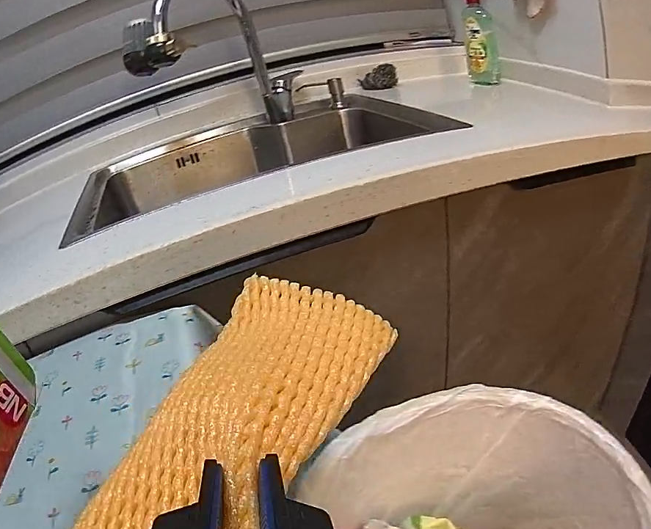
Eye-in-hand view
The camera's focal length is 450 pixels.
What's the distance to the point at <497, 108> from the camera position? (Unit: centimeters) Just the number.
70.8
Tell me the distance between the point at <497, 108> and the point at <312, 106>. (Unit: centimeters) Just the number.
37.4
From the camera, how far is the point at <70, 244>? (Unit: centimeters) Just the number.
48.0
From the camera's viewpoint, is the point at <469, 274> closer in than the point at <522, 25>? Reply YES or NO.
YES
